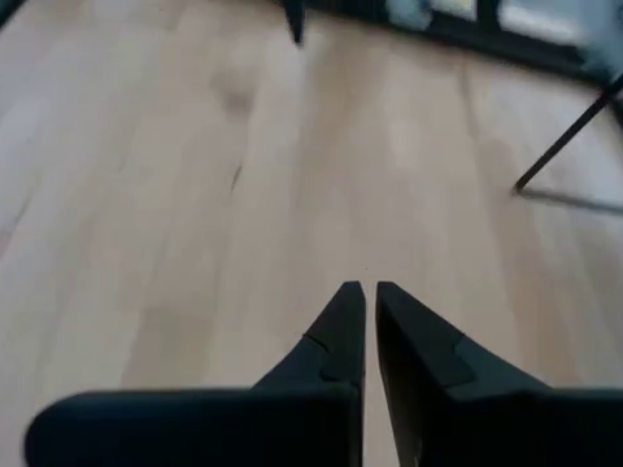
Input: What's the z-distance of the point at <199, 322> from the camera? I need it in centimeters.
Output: Approximately 28.3 cm.
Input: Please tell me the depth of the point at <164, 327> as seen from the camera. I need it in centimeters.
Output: The depth is 27.6 cm.
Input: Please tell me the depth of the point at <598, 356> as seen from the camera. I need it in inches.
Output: It's about 13.4 in away.
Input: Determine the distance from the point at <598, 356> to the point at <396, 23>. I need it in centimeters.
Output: About 45.8 cm apart.
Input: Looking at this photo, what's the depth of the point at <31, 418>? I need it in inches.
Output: It's 9.2 in away.
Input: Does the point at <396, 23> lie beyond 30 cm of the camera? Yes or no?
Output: Yes.
